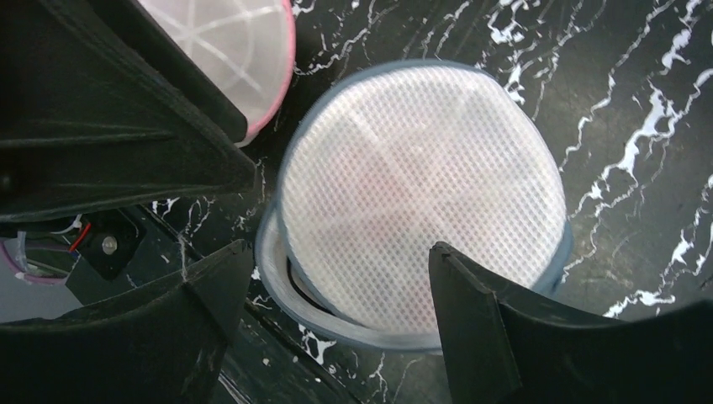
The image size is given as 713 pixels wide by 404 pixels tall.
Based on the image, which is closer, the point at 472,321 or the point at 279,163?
the point at 472,321

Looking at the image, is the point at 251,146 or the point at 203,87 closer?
the point at 203,87

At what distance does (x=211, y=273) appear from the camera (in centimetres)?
10.6

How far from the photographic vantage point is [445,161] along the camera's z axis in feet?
0.69

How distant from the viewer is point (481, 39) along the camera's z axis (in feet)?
0.99

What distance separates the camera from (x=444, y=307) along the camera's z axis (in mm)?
124

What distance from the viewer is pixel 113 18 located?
13.6cm

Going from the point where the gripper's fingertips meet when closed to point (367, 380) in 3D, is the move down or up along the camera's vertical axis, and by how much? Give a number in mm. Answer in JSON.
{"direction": "down", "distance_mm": 128}

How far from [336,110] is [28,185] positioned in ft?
0.43

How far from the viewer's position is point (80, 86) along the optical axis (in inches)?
4.04

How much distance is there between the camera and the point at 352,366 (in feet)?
1.01

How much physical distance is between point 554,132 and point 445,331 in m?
0.22

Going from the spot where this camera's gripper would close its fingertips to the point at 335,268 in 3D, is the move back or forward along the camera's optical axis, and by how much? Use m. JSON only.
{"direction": "forward", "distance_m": 0.051}

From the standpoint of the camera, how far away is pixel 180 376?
0.09 m

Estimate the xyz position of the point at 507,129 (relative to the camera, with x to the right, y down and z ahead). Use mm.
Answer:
(85, -43, 206)

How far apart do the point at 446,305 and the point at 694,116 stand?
0.870 feet

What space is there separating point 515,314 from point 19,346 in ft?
0.26

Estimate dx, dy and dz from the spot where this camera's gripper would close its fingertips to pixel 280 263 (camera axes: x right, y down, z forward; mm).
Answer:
(-34, 14, 50)

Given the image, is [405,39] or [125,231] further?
[125,231]

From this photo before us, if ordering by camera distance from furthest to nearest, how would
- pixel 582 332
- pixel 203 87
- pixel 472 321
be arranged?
1. pixel 203 87
2. pixel 472 321
3. pixel 582 332

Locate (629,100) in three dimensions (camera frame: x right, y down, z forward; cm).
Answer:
(20.1, -7.8, 26.7)

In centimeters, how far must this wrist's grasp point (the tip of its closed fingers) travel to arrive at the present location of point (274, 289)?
6.2

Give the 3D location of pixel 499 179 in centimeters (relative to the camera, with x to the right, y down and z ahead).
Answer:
(8.2, -1.5, 21.0)

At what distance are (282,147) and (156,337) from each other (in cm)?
28.2

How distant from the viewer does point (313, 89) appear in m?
0.34

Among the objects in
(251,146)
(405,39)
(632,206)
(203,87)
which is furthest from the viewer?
(251,146)

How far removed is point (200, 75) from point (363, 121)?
0.08 meters
